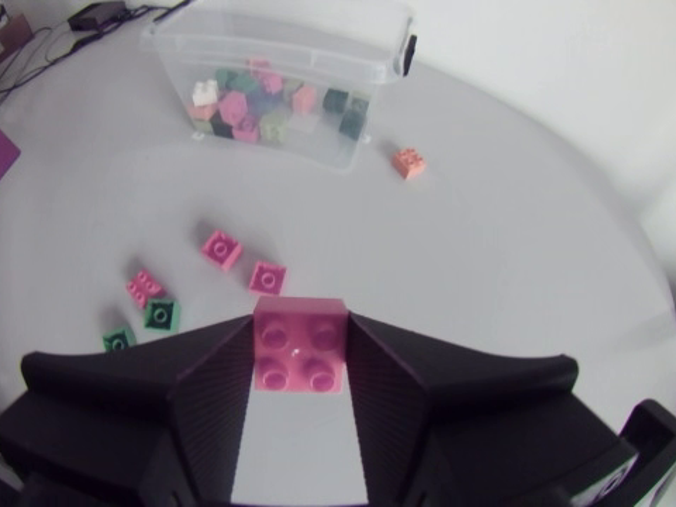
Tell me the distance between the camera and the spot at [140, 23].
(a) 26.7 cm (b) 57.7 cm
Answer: (b)
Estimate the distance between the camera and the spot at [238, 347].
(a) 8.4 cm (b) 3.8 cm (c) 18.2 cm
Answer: (a)
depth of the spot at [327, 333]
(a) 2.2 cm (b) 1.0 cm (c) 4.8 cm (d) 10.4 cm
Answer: (d)
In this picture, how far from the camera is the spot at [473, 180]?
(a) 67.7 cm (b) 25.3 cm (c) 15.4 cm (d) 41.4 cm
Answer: (d)
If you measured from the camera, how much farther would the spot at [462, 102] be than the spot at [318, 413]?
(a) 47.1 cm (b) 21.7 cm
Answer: (b)
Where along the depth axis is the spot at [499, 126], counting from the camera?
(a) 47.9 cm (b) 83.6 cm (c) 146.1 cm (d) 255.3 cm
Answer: (a)
